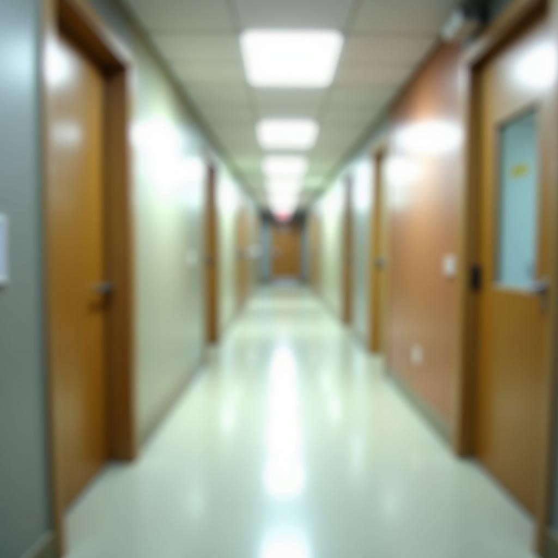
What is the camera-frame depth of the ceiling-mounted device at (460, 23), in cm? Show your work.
Edge pixels: (445, 21), (486, 20)
Physical size parallel to the image plane ≈ 22.4 cm
Apparent size = sqrt((486 - 445)^2 + (21 - 20)^2) = 41 px
Focal length ≈ 470 px
Depth = focal length * physical size / apparent size = 470 * 22.4 / 41 = 256.8 cm
